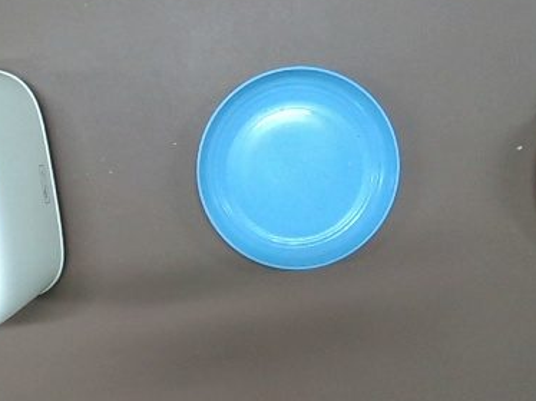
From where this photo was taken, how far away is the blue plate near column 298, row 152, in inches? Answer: 22.0 in.
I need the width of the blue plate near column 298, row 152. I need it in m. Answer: 0.197 m.
